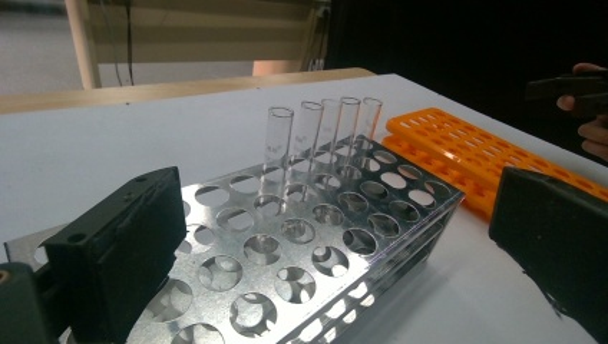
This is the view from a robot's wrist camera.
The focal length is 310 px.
Please tell me whether the spot at (329, 184) or the spot at (419, 115) is farther from the camera.
=> The spot at (419, 115)
Estimate how far from the lens the spot at (294, 310) is. Answer in metres.
=> 0.133 meters
I want to know how far the spot at (234, 218) is from the camera. Answer in metres.
=> 0.168 meters
Tell me the distance from the camera to the spot at (554, 118). Answer in metres.
=> 1.013 meters
I want to know how far the spot at (501, 278) is from the spot at (578, 168). Answer in metres.
=> 0.349 meters
So how far away from us is the spot at (501, 278) in this picture, in metres?
=> 0.268 meters
